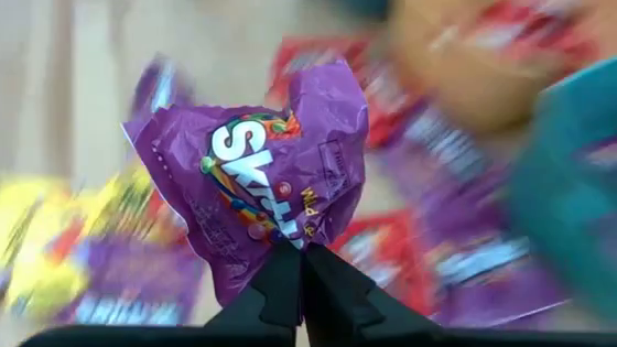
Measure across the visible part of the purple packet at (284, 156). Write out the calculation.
True size: about 6.4 cm
Opposite edges: (180, 214), (366, 111)
Size in the image = sqrt((366 - 180)^2 + (214 - 111)^2) = 213 px
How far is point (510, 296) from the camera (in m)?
0.195
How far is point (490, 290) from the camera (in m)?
0.197
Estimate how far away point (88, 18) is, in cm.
36.0
